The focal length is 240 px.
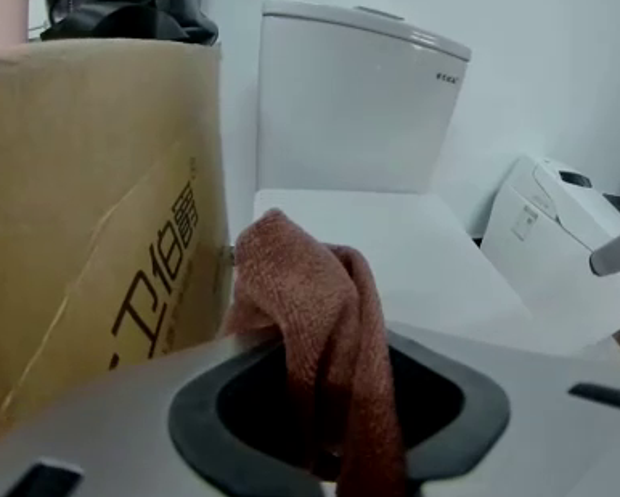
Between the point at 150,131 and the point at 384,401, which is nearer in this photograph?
the point at 384,401

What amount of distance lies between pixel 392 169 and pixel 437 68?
196mm

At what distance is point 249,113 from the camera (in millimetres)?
498

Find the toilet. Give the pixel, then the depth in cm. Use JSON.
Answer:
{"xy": [360, 119], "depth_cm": 34.6}

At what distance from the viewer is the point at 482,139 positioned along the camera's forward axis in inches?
24.14

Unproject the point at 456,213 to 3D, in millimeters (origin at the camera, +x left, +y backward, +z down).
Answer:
(-558, -815, -122)

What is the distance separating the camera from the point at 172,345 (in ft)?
0.928

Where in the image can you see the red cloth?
[325, 336]

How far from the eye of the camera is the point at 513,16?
345mm

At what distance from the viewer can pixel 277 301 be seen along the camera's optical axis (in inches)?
3.24

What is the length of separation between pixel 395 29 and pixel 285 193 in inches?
12.03

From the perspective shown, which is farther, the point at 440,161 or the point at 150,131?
the point at 440,161

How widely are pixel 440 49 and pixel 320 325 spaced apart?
1.436 ft

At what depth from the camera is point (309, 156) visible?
1.251 feet

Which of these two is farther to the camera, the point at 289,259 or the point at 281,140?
the point at 281,140

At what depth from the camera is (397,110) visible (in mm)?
339

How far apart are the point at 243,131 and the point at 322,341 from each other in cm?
56.3

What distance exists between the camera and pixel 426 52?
27.4cm

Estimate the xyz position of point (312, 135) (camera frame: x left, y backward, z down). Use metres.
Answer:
(-0.001, -0.358, -0.178)
